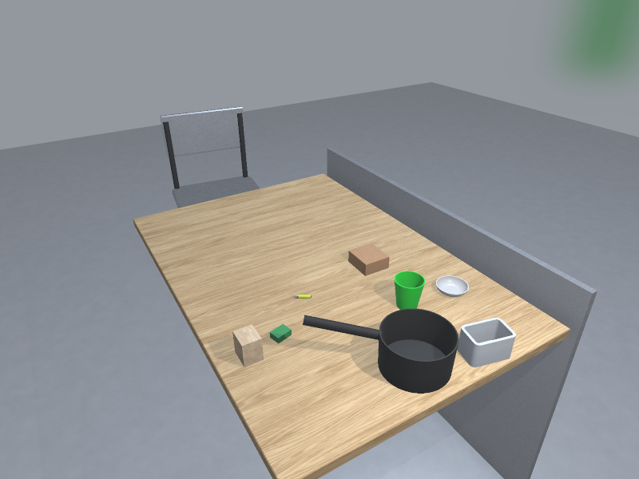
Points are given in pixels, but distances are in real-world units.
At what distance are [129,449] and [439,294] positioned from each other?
48.90 inches

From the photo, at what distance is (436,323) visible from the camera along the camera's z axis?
1089mm

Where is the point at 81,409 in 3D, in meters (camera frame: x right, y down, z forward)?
(-0.929, 0.667, 1.848)

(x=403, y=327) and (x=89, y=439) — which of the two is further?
(x=89, y=439)

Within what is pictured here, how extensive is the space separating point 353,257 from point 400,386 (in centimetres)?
48.4

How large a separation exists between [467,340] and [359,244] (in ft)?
1.816

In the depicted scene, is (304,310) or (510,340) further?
(304,310)

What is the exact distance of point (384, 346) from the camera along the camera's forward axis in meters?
0.998

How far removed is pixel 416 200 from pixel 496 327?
0.595 metres

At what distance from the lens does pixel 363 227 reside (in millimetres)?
1633

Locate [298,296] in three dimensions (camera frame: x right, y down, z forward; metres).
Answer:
(-0.057, 0.155, 1.282)

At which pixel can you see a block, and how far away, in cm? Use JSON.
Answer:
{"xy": [248, 345], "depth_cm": 104.5}

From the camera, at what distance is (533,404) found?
1.385m

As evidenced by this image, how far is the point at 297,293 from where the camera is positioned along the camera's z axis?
1.308 meters

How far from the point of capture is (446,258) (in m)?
1.458

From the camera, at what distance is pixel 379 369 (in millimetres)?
1056

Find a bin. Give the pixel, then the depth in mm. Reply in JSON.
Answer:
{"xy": [489, 349], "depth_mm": 1046}

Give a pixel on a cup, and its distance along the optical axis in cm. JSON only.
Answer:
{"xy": [406, 294], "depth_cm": 119.8}

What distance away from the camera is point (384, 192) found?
174.3 centimetres

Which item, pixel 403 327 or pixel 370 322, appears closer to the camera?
pixel 403 327
